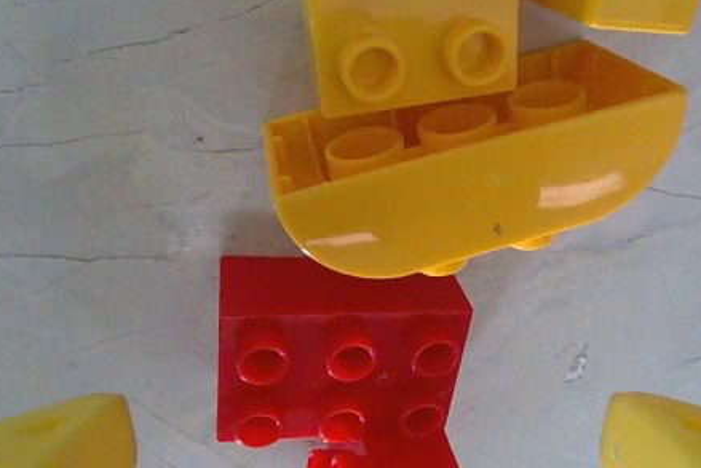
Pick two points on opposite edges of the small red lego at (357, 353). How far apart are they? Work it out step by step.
True span: about 4.5 cm
Endpoints: (218, 350), (461, 356)
Span in the image = sqrt((461 - 218)^2 + (356 - 350)^2) = 243 px
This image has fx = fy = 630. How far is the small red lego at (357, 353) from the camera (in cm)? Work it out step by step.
Distance from the camera = focal length * true span / span in the image = 630 * 4.5 / 243 = 11.7 cm
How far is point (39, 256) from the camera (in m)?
0.119
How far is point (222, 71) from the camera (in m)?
0.110
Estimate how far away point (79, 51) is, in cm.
10.4
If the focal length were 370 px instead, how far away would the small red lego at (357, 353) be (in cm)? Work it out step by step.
Distance from the camera = focal length * true span / span in the image = 370 * 4.5 / 243 = 6.9 cm
